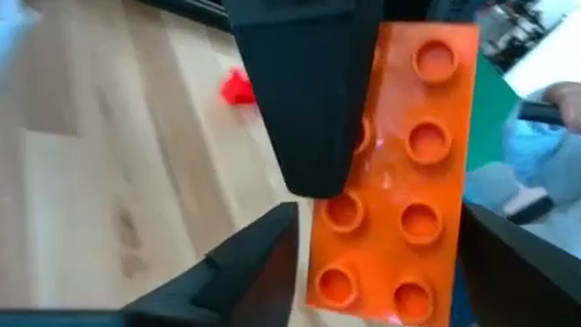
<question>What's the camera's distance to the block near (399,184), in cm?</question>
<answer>Maybe 9.2 cm.</answer>
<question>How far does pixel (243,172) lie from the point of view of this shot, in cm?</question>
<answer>I'd say 38.9 cm.</answer>
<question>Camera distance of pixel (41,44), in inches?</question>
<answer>About 13.8 in from the camera.</answer>
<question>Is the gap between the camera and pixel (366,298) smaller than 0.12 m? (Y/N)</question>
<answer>Y</answer>
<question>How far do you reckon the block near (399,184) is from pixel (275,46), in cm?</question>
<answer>Roughly 3.8 cm in a straight line.</answer>
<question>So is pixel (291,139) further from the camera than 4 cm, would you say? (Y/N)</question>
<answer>Y</answer>
